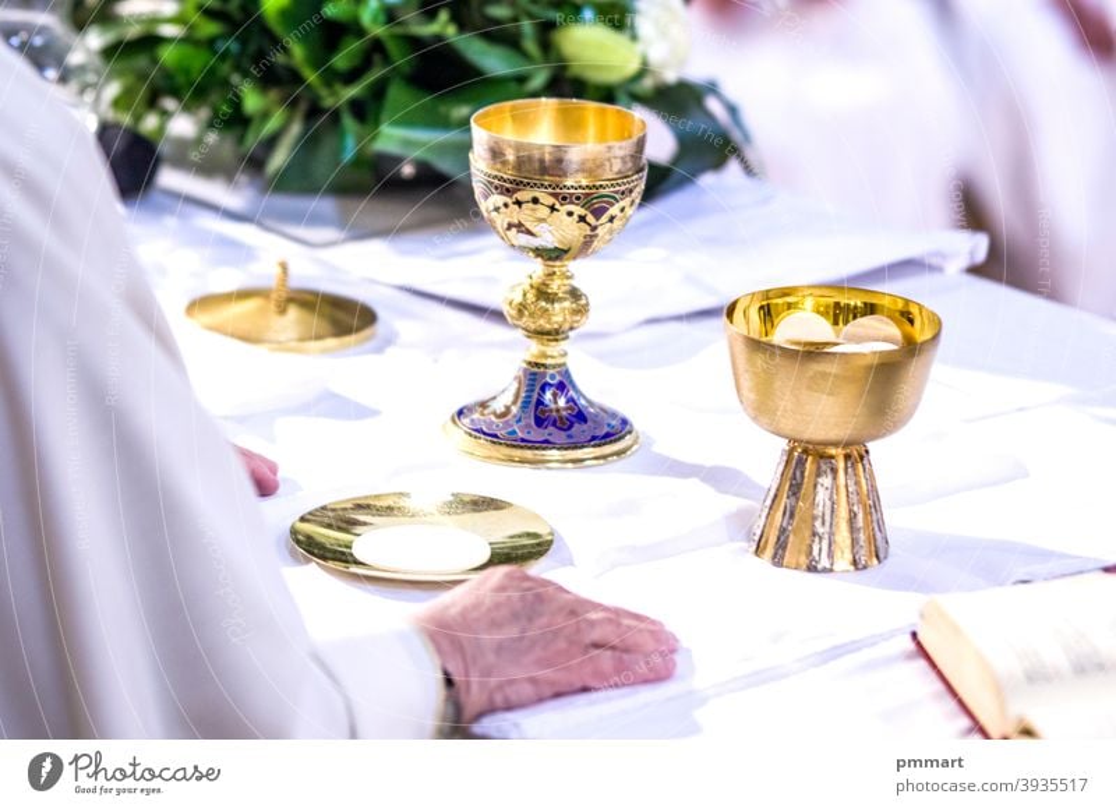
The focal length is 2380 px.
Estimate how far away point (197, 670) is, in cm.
108.6
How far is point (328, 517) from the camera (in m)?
1.23
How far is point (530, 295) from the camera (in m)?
1.36
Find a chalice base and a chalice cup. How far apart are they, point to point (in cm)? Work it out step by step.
Chalice base: at (543, 423), depth ~ 135.1 cm
Chalice cup: at (551, 225), depth ~ 131.3 cm
Gap across the image ~ 11.0 cm
Depth gap = 135.1 - 131.3 = 3.8 cm
Total distance = sqrt(gap across the image**2 + depth gap**2) = sqrt(11.0**2 + 3.8**2) = 11.6 cm
